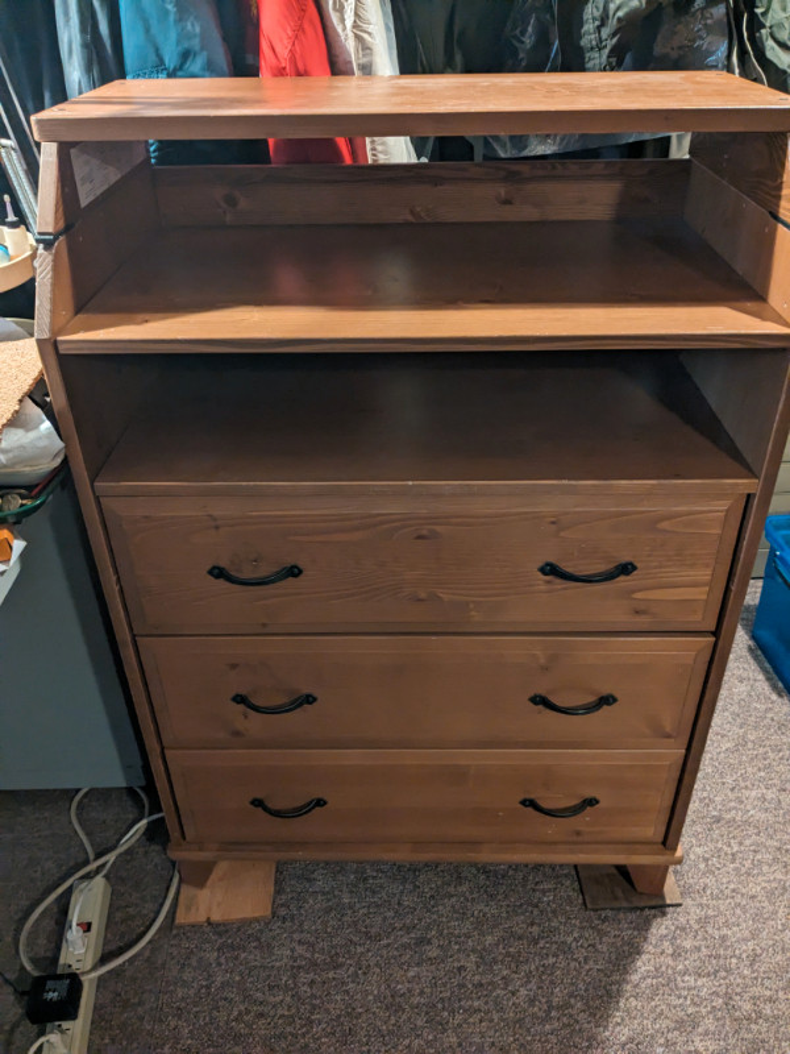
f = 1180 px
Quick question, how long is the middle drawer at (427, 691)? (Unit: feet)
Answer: 2 feet.
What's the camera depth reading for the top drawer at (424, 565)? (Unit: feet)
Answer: 5 feet.
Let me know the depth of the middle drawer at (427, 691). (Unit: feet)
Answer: 5 feet.
